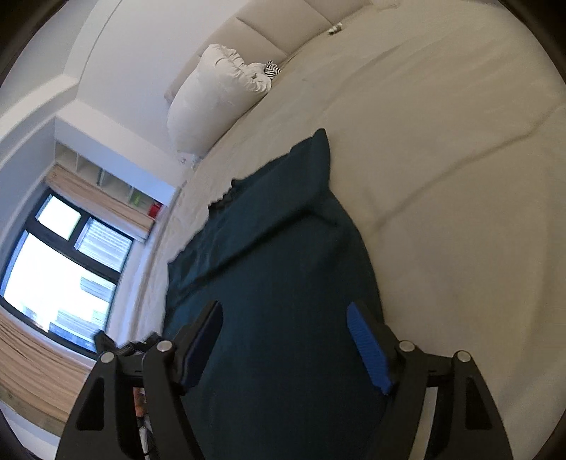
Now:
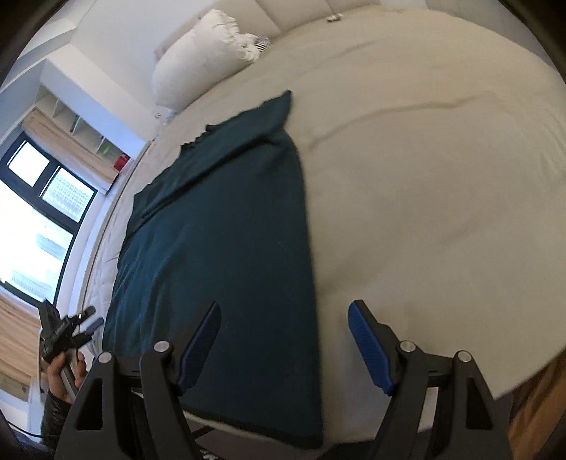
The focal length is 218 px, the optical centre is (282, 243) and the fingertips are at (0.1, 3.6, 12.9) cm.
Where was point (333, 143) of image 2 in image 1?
[410, 221]
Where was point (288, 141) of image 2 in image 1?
[344, 217]
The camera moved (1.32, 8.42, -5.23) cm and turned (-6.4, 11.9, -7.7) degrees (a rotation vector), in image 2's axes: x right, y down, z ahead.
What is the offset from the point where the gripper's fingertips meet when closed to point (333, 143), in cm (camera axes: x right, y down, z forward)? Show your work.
Match in image 1: (410, 221)
Lens distortion: too large to triangulate
Depth by eye ≈ 21.6 cm
Right of the camera ≈ 5.6 cm
Down from the camera ≈ -11.0 cm
Offset = (right, down, depth) - fingertips = (5.6, -11.0, 21.6) - (0.1, 3.6, 12.9) = (5.5, -14.6, 8.7) cm
Between the fingers? no
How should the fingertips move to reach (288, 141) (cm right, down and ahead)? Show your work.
Match in image 1: (344, 217)
Lens distortion: too large to triangulate
Depth by eye ≈ 24.2 cm
Right of the camera ≈ 0.7 cm
Down from the camera ≈ -12.3 cm
Offset = (right, down, depth) - fingertips = (0.7, -12.3, 24.2) - (0.1, 3.6, 12.9) = (0.6, -15.9, 11.3) cm
Between the fingers? no
